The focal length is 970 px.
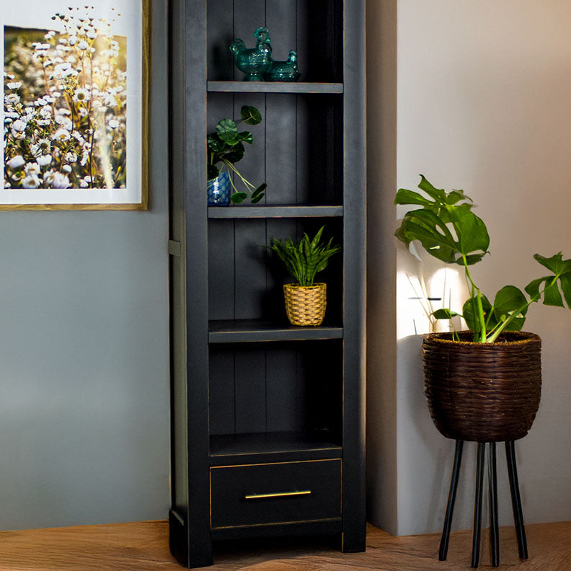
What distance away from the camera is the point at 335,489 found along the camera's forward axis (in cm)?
338

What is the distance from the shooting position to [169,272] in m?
3.53

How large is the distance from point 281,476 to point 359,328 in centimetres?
57

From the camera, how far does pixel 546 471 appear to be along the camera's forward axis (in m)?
3.74

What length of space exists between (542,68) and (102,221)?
1741 mm

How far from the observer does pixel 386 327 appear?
3582 mm

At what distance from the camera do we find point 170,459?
3705 millimetres

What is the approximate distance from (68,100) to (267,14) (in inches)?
31.0

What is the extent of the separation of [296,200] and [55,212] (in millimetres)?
889

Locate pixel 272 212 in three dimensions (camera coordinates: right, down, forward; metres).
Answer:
(-0.04, -0.25, 3.29)

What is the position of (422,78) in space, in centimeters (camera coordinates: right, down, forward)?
(49, -74, 349)

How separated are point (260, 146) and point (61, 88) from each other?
2.45 feet

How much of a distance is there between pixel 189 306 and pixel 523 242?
131cm

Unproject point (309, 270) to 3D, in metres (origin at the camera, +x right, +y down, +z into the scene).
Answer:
(0.08, -0.05, 3.39)

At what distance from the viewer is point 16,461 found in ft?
11.8

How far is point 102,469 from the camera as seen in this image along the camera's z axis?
367cm

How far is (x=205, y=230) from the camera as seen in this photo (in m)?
3.22

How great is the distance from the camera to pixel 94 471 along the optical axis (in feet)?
12.0
